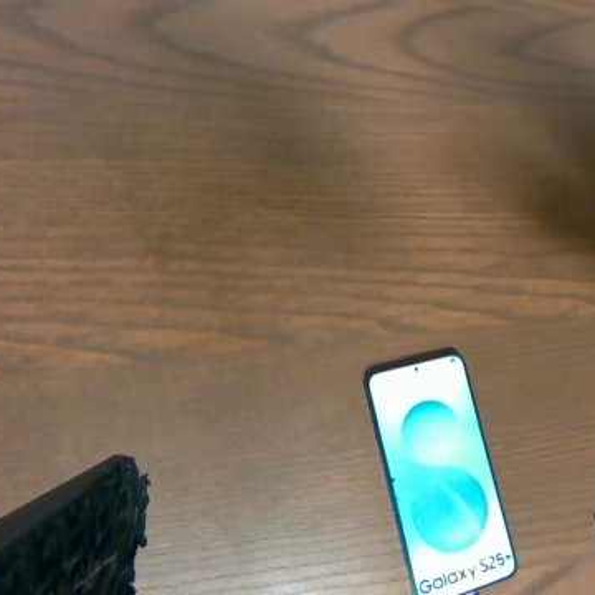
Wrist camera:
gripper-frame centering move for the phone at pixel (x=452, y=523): right: 0.051 meters; down: 0.225 meters
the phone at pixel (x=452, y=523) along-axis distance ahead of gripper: 0.189 meters
